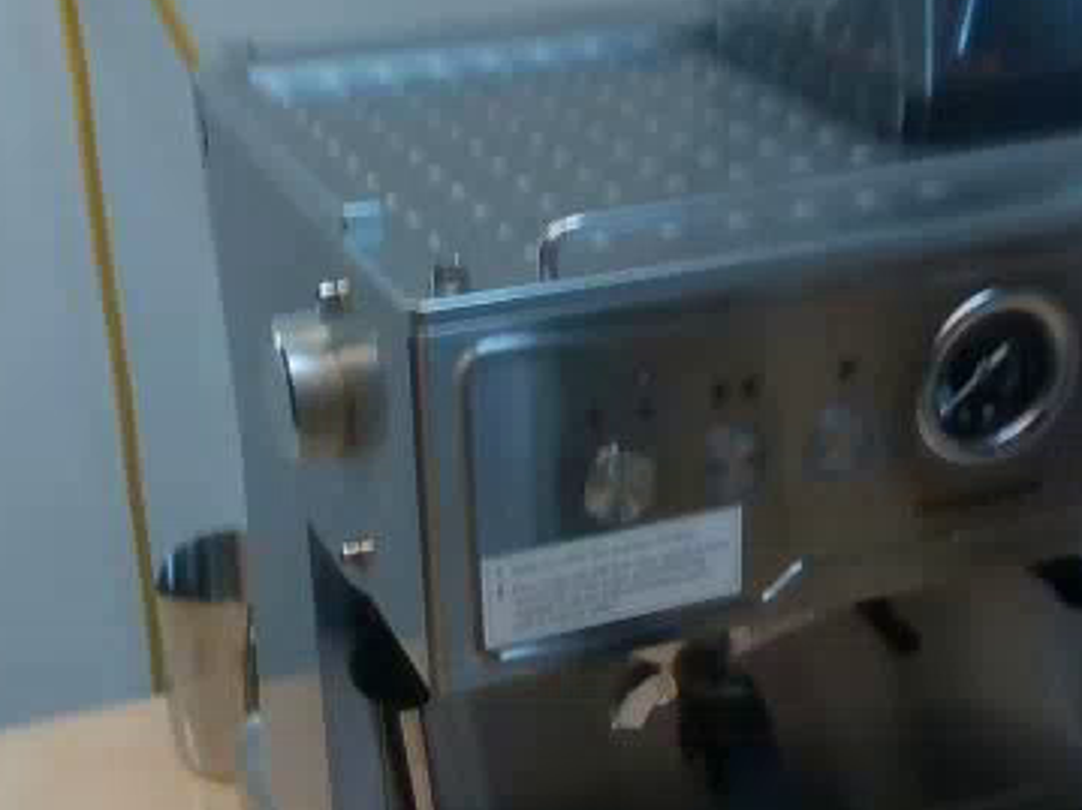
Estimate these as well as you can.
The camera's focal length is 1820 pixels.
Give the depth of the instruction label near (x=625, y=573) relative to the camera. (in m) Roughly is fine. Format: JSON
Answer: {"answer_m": 0.45}
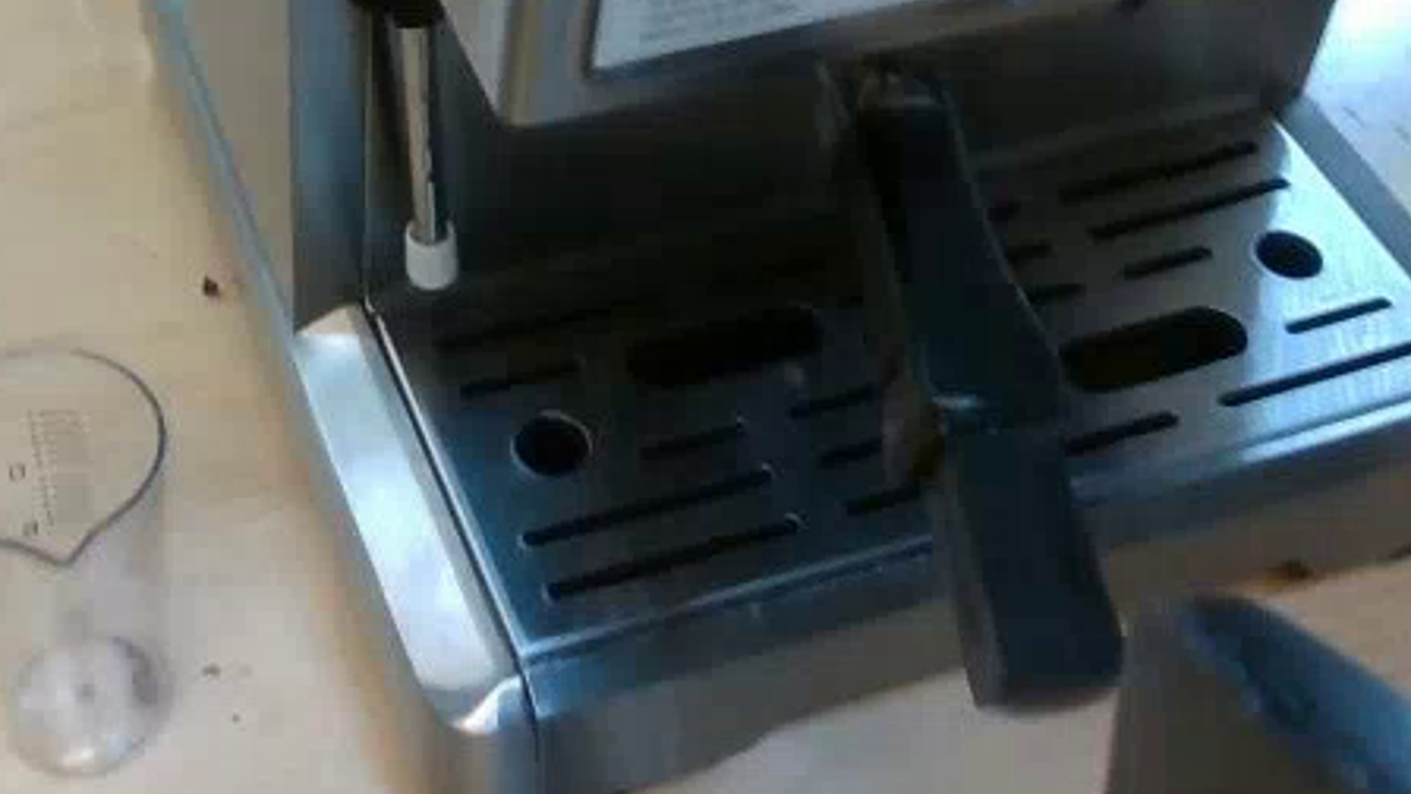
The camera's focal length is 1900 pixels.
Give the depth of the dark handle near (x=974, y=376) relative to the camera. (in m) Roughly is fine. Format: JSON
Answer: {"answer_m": 0.31}
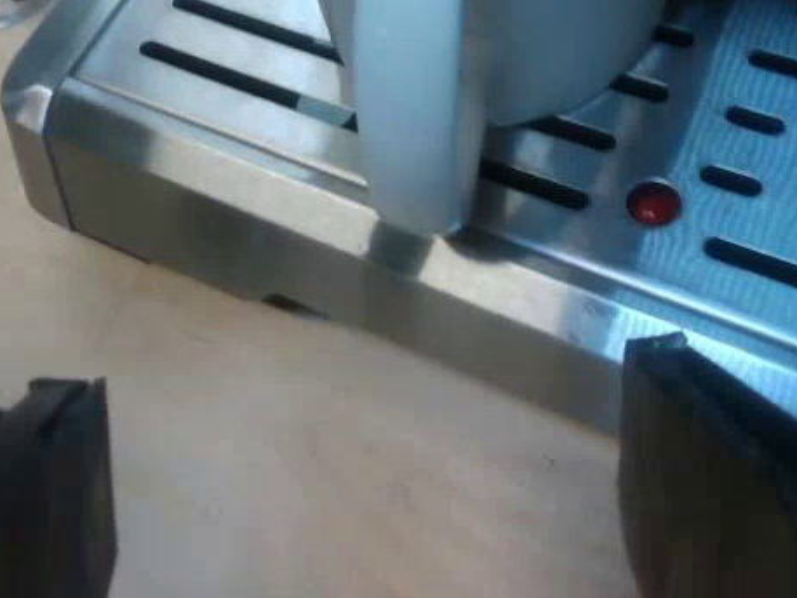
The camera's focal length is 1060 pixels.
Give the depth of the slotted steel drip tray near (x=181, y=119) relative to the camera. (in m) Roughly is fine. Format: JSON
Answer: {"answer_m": 0.25}
